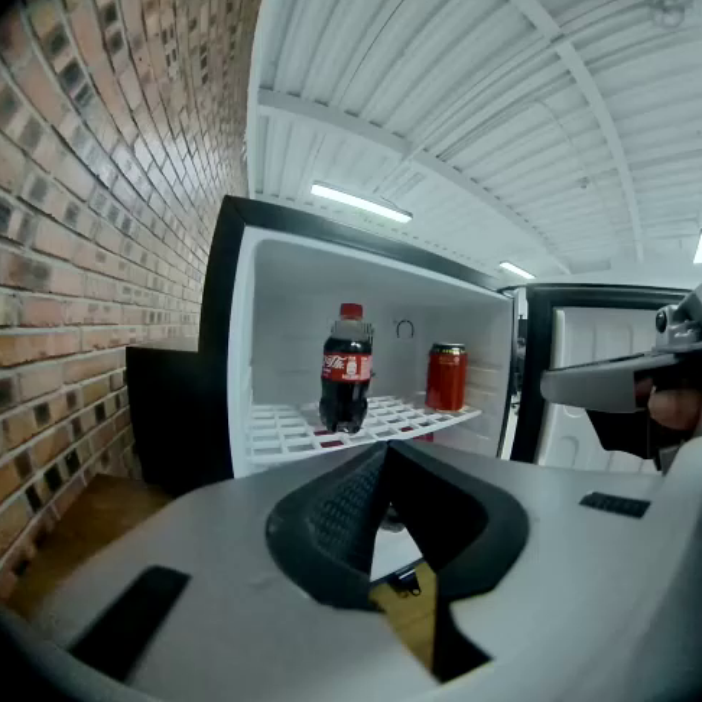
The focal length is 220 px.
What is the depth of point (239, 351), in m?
0.14
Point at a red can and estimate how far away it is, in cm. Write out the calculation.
Pixel: (447, 376)
Edge pixels: (428, 376), (466, 378)
Span in pixels = sqrt((466 - 428)^2 + (378 - 376)^2) = 38 px
Real span: about 6.2 cm
Depth = focal length * real span / span in pixels = 220 * 6.2 / 38 = 35.9 cm
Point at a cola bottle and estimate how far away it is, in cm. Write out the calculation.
Pixel: (345, 370)
Edge pixels: (342, 430), (352, 305)
Span in pixels = sqrt((352 - 342)^2 + (430 - 305)^2) = 125 px
Real span: about 15.1 cm
Depth = focal length * real span / span in pixels = 220 * 15.1 / 125 = 26.6 cm
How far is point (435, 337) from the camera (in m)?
0.45
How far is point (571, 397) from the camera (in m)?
0.12
